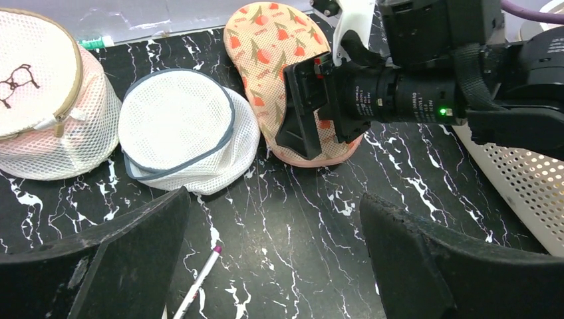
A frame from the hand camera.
Operator: How far sideways must you move the gripper to be aligned with the laundry bag at [59, 101]? Answer in a sentence.
Robot: The horizontal offset in the image from the tool tip to the laundry bag at [59, 101] is 24.2 centimetres left.
Operator: How far away along the pointing direction is the cream laundry basket at [523, 173] from the gripper fingertips? Answer in a sentence.
Robot: Along the tool axis, the cream laundry basket at [523, 173] sits beyond the tool tip by 17.1 centimetres.
Operator: how far in front of the tool tip is the laundry bag at [59, 101], along the approach
Answer in a sentence.
Robot: Ignoring sideways offset, the laundry bag at [59, 101] is ahead of the fingertips along the tool axis by 17.3 centimetres.
Operator: Which way is the cream laundry basket at [523, 173] from the fingertips, left or right, and how far? Answer in a sentence.
Robot: The left/right gap between the gripper fingers and the cream laundry basket at [523, 173] measures 35.5 centimetres right.
